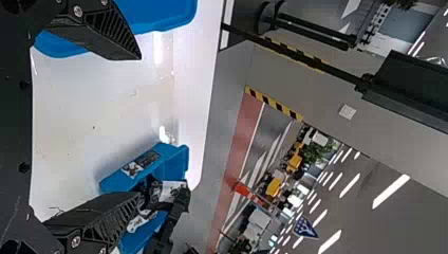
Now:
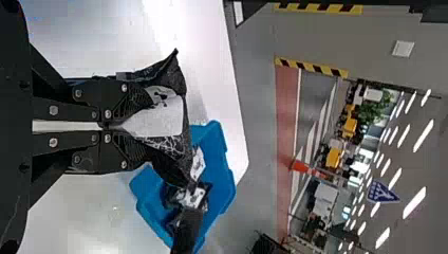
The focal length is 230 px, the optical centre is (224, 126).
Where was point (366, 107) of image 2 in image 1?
[312, 148]
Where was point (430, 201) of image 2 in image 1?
[342, 243]
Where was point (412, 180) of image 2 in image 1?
[333, 222]
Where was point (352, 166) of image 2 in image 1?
[288, 199]
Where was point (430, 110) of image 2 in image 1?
[360, 165]
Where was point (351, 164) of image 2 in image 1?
[288, 196]
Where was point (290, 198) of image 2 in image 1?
[225, 217]
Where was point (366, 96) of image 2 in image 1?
[314, 139]
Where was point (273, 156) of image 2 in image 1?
[221, 174]
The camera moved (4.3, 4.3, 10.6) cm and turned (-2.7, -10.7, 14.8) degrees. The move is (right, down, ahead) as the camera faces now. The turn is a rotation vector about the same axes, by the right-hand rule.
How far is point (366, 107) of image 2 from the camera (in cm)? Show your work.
Same point in image 1: (312, 148)
Lens distortion: small
Corrected for the turn = (312, 148) rotated by (2.7, 10.7, -14.8) degrees = (367, 107)
Shift in x = 367 − 366 = 1 px, too small to triangulate
Depth ≈ 840.9 cm
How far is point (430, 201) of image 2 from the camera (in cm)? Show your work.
Same point in image 1: (342, 243)
Lens distortion: small
Corrected for the turn = (342, 243) rotated by (2.7, 10.7, -14.8) degrees = (428, 201)
Shift in x = 428 − 430 = -2 px, too small to triangulate
Depth ≈ 416.5 cm
